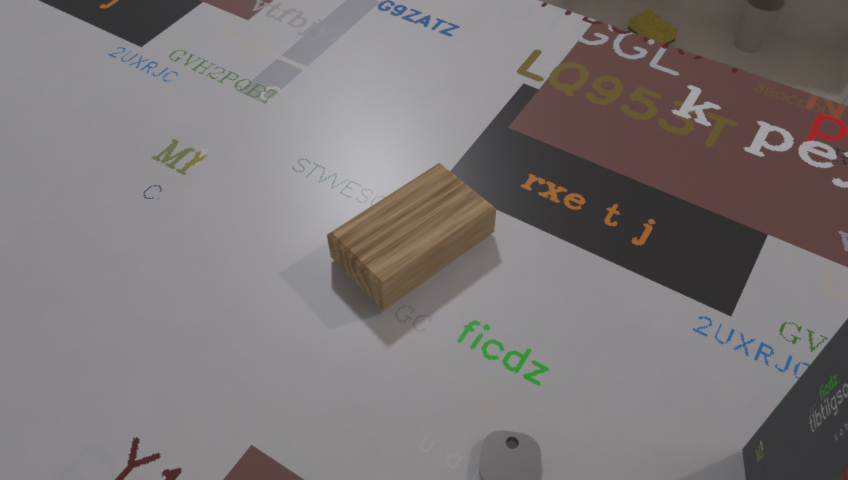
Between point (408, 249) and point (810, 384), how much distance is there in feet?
0.423

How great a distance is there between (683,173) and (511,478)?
14.8cm

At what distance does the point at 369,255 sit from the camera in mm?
258

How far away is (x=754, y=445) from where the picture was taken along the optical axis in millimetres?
219

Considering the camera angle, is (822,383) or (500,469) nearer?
(822,383)

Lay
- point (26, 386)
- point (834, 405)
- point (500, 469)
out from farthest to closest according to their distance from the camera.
point (26, 386) > point (500, 469) > point (834, 405)

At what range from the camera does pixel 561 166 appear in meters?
0.305

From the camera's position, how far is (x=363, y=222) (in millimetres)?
267

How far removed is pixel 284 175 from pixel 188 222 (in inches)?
1.65

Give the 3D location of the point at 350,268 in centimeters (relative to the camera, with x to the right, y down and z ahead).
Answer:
(-2.6, 1.0, 26.5)

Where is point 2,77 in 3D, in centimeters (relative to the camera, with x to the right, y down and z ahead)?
(-19.3, -7.4, 34.4)

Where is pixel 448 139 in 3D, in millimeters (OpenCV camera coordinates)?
(10, -42, 315)

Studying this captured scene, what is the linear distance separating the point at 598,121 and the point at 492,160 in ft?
0.170

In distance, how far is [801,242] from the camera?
0.279 metres

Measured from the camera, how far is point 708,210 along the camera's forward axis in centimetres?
28.9

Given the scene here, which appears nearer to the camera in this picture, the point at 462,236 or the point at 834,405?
the point at 834,405

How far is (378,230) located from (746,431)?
13.6cm

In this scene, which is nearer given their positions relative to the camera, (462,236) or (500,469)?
(500,469)

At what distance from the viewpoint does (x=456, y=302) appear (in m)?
0.265

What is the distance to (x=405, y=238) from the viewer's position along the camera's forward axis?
262mm

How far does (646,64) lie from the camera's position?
13.54 inches

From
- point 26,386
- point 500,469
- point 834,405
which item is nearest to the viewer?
point 834,405

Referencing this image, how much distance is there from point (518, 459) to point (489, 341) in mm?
43
